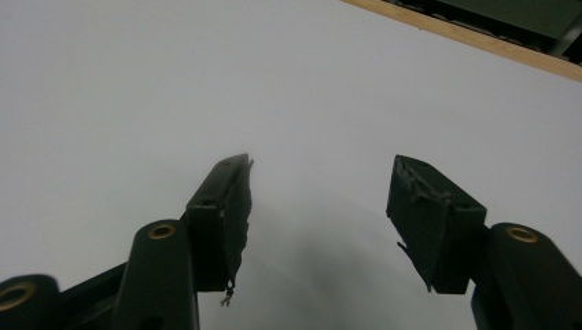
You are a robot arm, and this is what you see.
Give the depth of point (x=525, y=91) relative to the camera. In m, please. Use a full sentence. Point (x=525, y=91) sits 0.267 meters from the camera.
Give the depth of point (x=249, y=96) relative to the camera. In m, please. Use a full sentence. Point (x=249, y=96) sits 0.217 meters from the camera.
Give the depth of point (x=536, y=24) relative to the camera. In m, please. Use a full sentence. Point (x=536, y=24) sits 1.333 meters from the camera.
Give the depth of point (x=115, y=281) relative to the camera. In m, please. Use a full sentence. Point (x=115, y=281) sits 0.065 meters from the camera.
